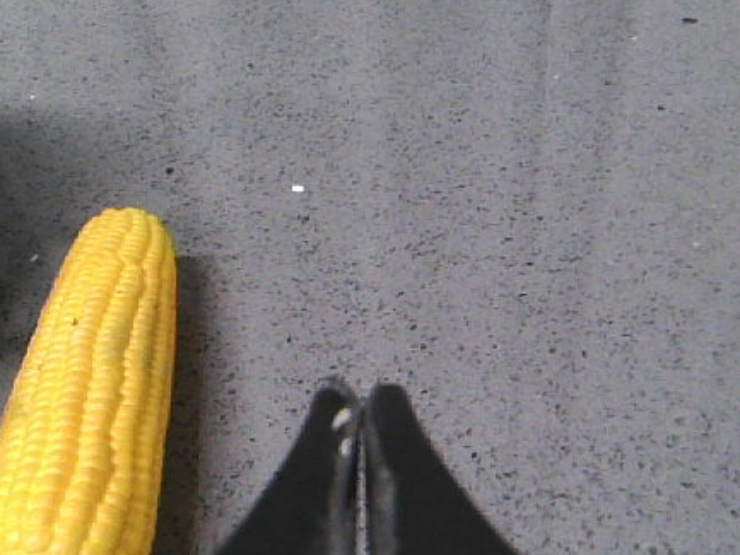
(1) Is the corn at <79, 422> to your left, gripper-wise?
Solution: yep
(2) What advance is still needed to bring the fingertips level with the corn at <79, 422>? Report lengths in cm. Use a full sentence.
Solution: Projected onto the approach axis, the distance from the fingertips to the corn at <79, 422> comes to 10.6 cm.
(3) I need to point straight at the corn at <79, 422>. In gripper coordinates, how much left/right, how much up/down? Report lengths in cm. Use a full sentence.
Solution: Move the gripper 7.9 cm to the left and 6.8 cm down.
